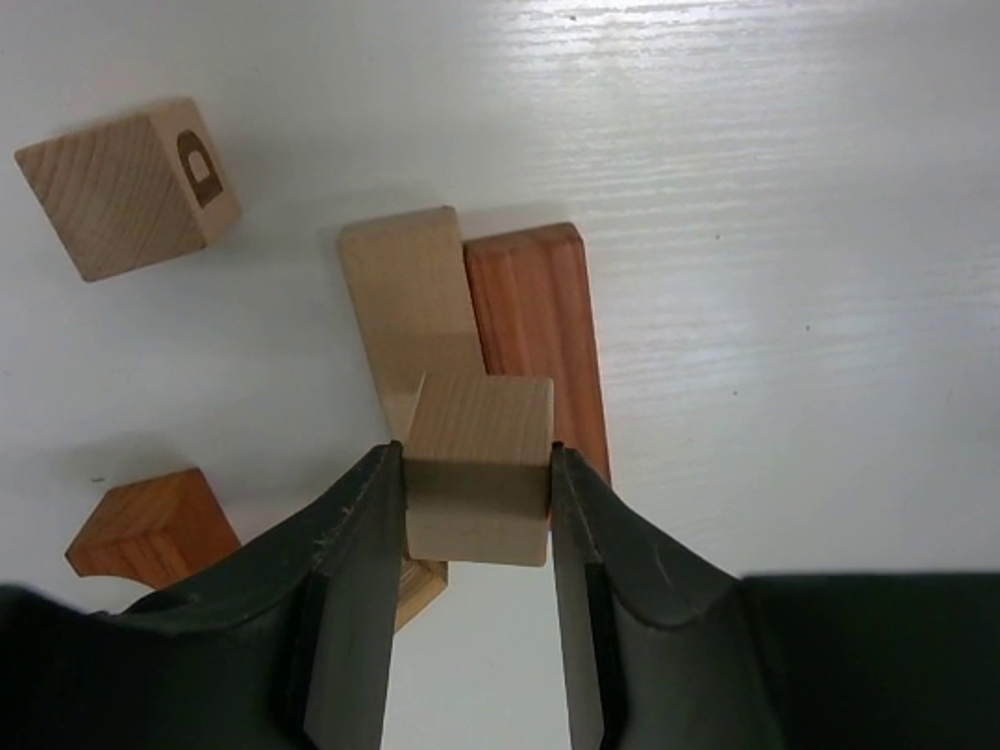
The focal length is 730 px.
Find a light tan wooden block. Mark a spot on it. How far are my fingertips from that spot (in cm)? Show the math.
Where the fingertips would meet: at (475, 459), depth ≈ 14.9 cm
Light tan wooden block: at (134, 191), depth ≈ 15.1 cm
Ahead = object depth - fingertip depth = 15.1 - 14.9 = 0.2 cm
Right of the fingertips ≈ -7.2 cm
Down from the fingertips ≈ -5.6 cm
Straight-line distance = sqrt(ahead^2 + right^2 + down^2) = sqrt(0.2^2 + (-7.2)^2 + (-5.6)^2) = 9.1 cm
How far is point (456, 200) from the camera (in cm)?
18.6
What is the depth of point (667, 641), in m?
0.045
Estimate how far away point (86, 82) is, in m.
0.167
